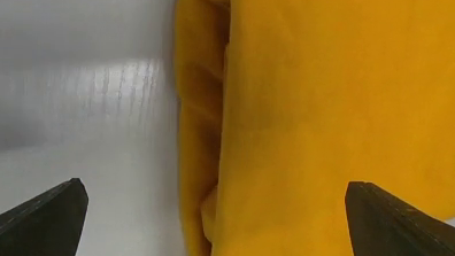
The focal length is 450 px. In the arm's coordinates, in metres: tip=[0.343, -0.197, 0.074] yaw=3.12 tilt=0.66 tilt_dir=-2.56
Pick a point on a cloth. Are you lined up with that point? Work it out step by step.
Cloth: pixel (378, 8)
Going straight down, the gripper lands at: (152, 129)
Error right in the image: about 0.102 m
Error up in the image: about 0.041 m
Image right, in the arm's axes = (cos(yaw), sin(yaw)) = (cos(3.12), sin(3.12)) = (-1.000, 0.022)
Image up, in the arm's axes = (-sin(yaw), cos(yaw)) = (-0.022, -1.000)
Move = error right * image right + error up * image up = 0.102 * (-1.000, 0.022) + 0.041 * (-0.022, -1.000) = (-0.103, -0.039) m
Target = tip + move = (0.343, -0.197) + (-0.103, -0.039) = (0.240, -0.236) m
Length of the move = sqrt((-0.103)^2 + (-0.039)^2) = 0.110 m
Lined up (within 0.02 m)? 0.110 >= 0.02, so no
